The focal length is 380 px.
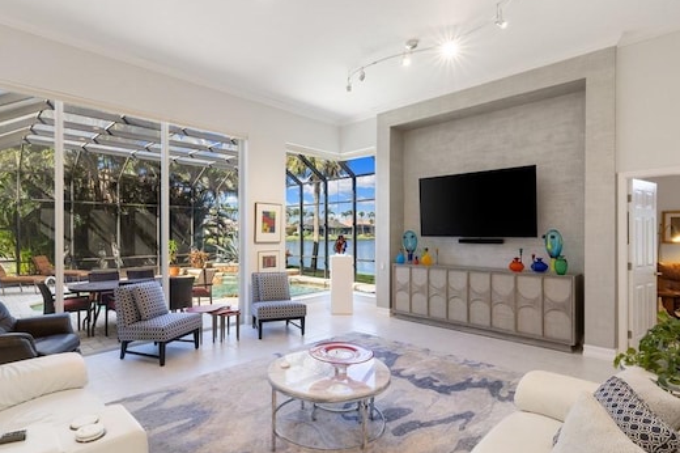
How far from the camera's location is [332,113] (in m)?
6.81

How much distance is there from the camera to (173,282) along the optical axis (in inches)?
198

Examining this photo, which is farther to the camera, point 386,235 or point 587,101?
point 386,235

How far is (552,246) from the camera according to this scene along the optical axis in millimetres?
4935

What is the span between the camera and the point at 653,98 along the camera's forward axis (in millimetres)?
4278

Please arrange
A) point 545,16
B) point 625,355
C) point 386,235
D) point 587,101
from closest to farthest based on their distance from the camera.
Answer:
point 625,355 < point 545,16 < point 587,101 < point 386,235

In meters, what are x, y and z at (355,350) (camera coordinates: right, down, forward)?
(0.11, 0.96, 2.93)

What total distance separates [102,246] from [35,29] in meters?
2.42

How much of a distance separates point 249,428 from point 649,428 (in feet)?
7.42

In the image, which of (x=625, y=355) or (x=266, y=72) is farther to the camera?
(x=266, y=72)

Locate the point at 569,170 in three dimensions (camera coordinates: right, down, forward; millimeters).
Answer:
(2932, -706, 5131)

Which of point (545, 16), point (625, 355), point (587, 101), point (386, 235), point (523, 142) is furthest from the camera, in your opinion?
point (386, 235)

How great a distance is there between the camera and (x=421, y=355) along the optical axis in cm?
432

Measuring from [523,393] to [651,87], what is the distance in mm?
3922

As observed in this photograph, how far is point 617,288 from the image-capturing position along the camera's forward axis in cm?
445

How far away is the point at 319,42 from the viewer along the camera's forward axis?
423cm

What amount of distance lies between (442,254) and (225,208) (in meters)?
3.53

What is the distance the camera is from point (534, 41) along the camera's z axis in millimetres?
4402

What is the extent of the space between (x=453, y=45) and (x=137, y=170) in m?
4.17

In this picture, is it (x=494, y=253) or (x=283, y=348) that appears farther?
(x=494, y=253)

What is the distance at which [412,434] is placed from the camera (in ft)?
8.61

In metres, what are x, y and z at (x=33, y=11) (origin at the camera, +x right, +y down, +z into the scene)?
(-2.90, -2.02, 3.45)

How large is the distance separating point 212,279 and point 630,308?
5337mm
